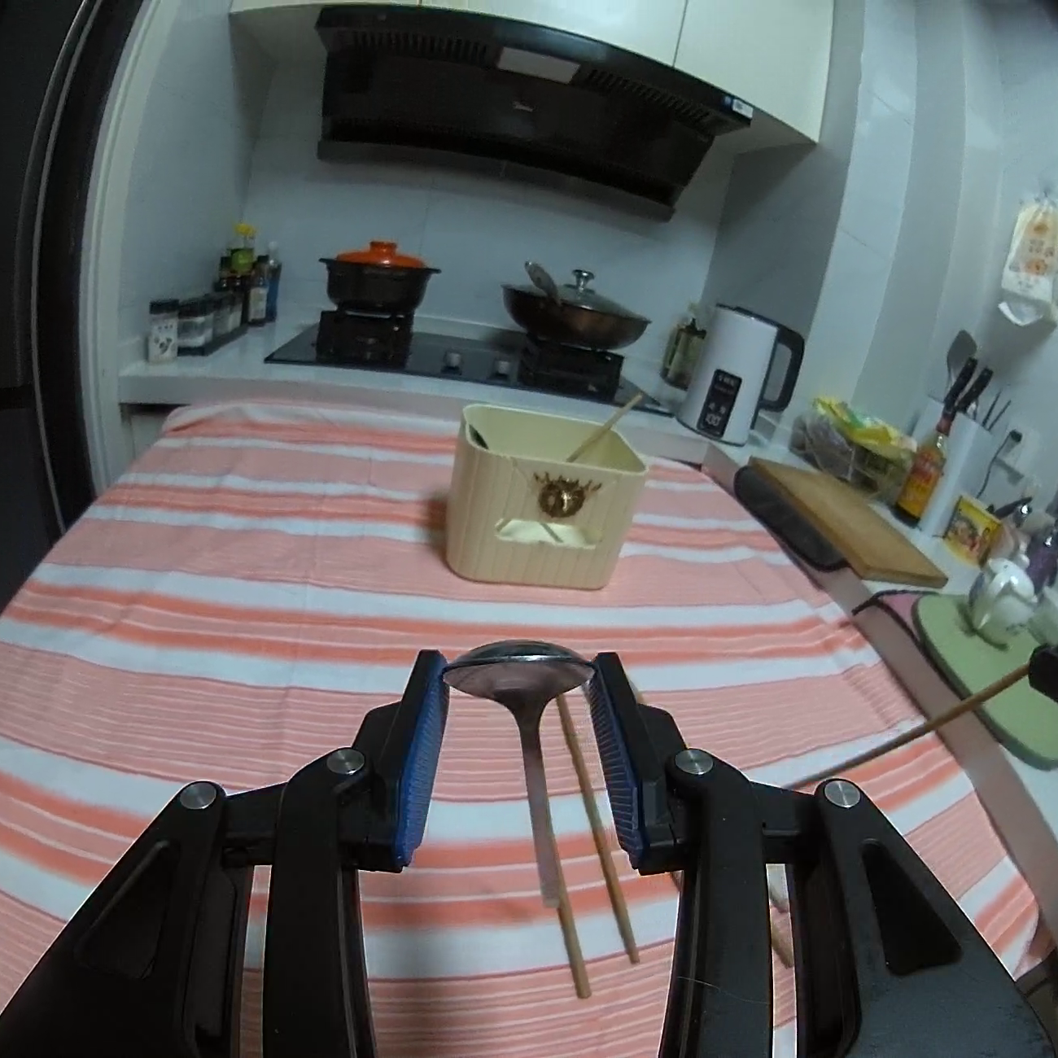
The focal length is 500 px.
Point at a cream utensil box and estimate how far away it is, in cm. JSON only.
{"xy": [531, 516], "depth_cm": 42.0}
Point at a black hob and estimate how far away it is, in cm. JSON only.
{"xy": [359, 343], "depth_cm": 87.7}
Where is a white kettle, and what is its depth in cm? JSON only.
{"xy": [725, 398], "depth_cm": 80.4}
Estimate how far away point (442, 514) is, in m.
0.54
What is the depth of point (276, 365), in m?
0.72
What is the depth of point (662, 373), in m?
1.32
